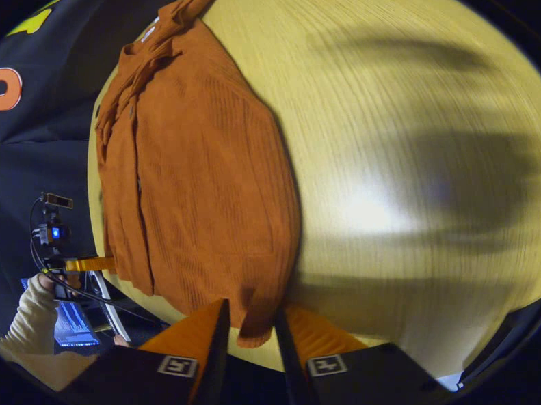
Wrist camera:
The spot at pixel <313, 109> lies at roughly 11.5cm from the camera.
The difference in camera distance, the spot at pixel <83, 226> minus the spot at pixel <275, 250>, is 80.9cm.
The camera depth at the spot at pixel <370, 158> is 9.9cm.
Along the camera's viewing axis, the spot at pixel <407, 285> is 8.7cm out.
Between the spot at pixel <440, 181> and the spot at pixel <311, 291>, the object deeper in the scene is the spot at pixel <311, 291>.
The spot at pixel <311, 291> lies at a distance from the spot at pixel <370, 158> of about 9.1cm.
